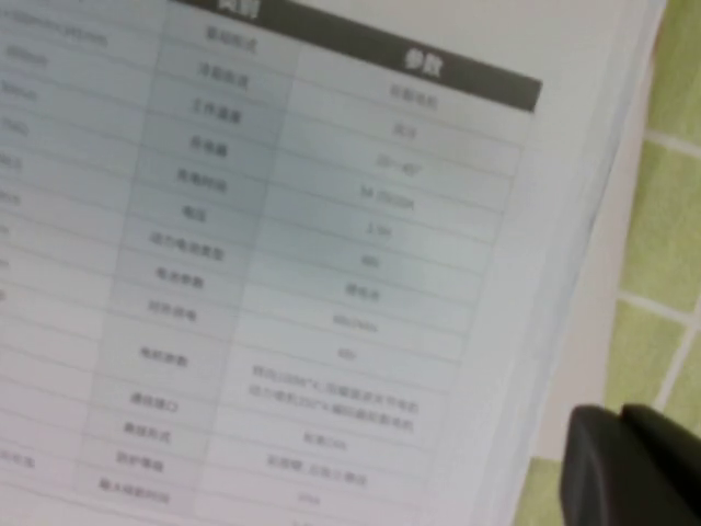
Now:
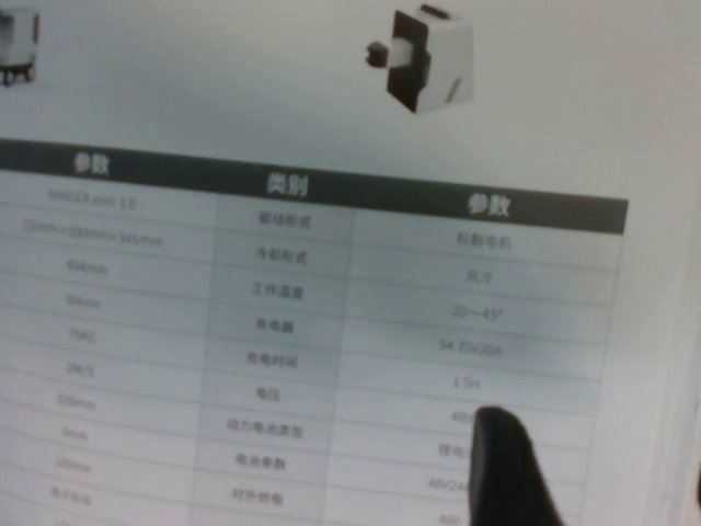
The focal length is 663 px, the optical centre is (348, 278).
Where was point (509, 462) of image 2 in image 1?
on the gripper
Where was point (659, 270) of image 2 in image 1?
[557, 151]
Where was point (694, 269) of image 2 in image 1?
[586, 156]
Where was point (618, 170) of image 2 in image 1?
[540, 53]
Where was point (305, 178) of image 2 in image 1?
[257, 4]
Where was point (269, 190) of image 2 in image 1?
[221, 5]
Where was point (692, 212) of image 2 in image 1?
[594, 104]
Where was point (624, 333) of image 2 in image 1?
[517, 202]
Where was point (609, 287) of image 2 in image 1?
[512, 159]
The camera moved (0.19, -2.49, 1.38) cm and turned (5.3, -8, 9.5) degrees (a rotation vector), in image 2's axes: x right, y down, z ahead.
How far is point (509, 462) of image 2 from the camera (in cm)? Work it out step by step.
In image 1: it moves with the camera, so can't triangulate
Depth ~ 9.5 cm
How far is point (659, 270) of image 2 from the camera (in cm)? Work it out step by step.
In image 1: (557, 151)
Lens distortion: small
Corrected for the turn = (557, 151) rotated by (-5.3, 8, -9.5) degrees = (639, 167)
Shift in y = 167 - 270 = -103 px
Pixels from centre = 167 - 278 = -111 px
Depth = (focal length * move down - pixels from centre * move ahead) / shift = (663 * (-2.49) - (-111) * 1.38) / (-103) = (-1650.87 - (-153.18)) / (-103) = -1497.69 / (-103) = 14.5 cm
